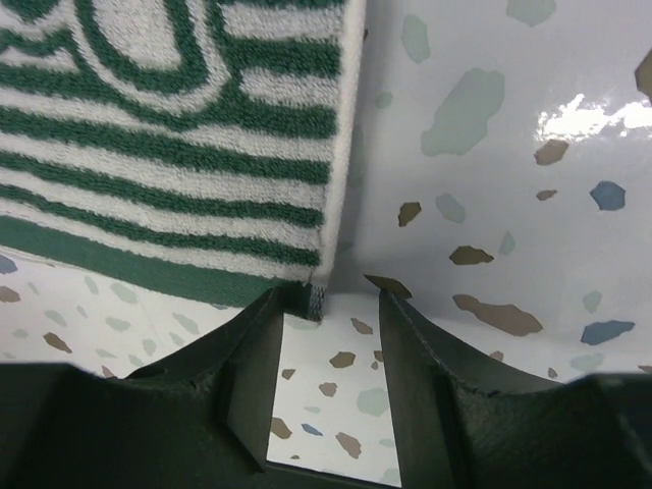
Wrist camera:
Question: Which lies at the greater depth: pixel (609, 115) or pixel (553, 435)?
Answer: Looks like pixel (609, 115).

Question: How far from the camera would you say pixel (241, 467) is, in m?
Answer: Maybe 0.084 m.

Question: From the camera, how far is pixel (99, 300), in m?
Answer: Approximately 0.208 m.

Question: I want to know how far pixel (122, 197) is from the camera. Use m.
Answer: Estimated at 0.147 m.

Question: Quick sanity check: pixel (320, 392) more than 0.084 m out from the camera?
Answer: Yes

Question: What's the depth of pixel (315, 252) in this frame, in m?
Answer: It's about 0.140 m away.

